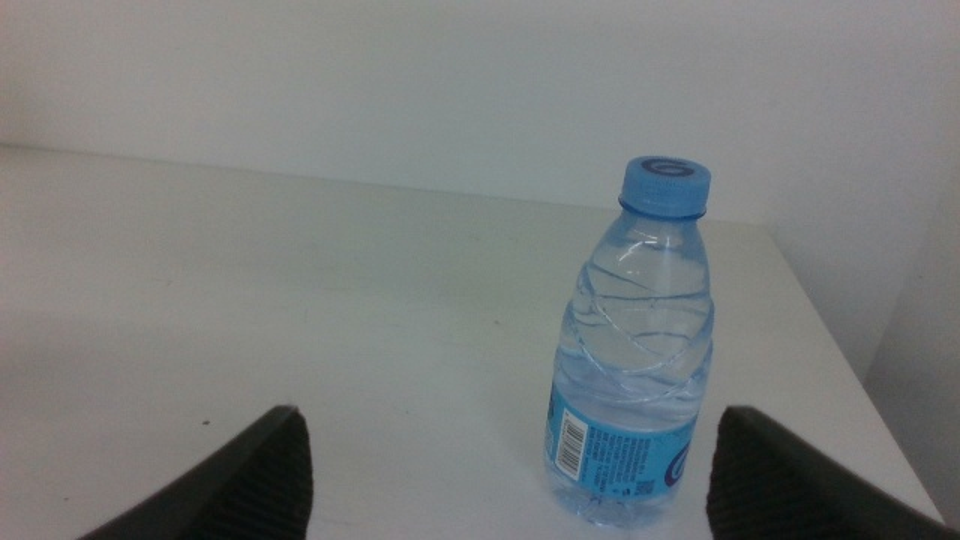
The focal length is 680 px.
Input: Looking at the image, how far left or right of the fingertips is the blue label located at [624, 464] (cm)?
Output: It's 5.4 centimeters to the right.
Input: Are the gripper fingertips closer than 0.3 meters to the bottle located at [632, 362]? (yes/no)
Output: Yes.
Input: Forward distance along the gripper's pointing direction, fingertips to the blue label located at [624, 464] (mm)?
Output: Still 135 millimeters.
